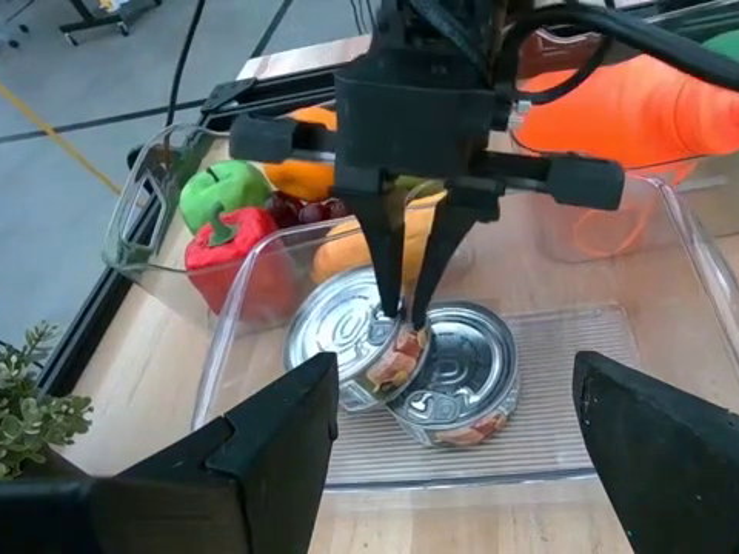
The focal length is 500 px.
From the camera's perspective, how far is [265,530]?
0.223ft

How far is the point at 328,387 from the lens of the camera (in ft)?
0.312

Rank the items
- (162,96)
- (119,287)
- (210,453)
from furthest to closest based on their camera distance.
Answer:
(162,96), (119,287), (210,453)

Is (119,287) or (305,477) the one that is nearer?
(305,477)

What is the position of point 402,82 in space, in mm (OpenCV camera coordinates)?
(11, -65, 168)

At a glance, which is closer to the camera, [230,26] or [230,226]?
[230,226]

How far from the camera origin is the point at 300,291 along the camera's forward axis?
370 millimetres

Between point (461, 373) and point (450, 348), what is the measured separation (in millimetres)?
17

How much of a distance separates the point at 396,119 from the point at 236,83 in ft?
1.895

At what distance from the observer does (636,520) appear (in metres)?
0.078

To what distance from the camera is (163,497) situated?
0.046 metres

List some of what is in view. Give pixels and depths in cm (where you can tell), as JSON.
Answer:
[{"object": "clear tray", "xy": [715, 293]}, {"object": "tilted can", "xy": [361, 333], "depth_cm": 27.1}, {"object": "flat can", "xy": [462, 370], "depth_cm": 27.8}]

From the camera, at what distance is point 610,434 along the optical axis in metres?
0.086

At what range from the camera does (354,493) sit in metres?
0.300

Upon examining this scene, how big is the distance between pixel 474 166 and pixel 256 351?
10.17 inches

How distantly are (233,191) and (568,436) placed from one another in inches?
11.56

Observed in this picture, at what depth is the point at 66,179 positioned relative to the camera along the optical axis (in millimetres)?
2698

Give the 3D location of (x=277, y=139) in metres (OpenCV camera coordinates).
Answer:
(-0.041, -0.063, 0.231)
